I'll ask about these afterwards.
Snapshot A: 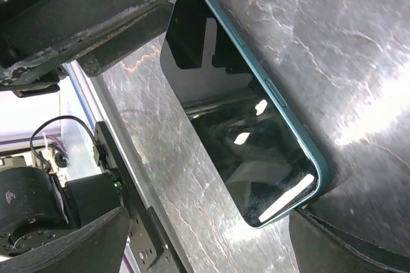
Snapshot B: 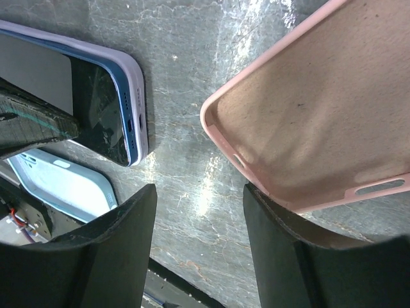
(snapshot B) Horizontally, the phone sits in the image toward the left.
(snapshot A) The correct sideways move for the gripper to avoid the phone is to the left.
